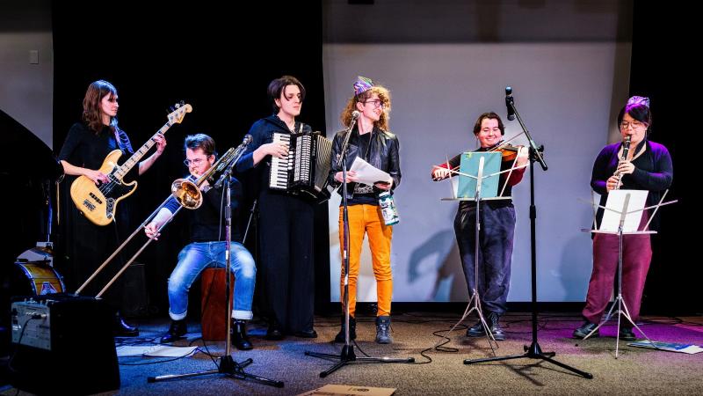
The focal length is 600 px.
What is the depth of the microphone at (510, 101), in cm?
358.4
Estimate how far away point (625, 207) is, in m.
4.160
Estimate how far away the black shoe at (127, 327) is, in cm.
474.6
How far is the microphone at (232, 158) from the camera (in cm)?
346.3
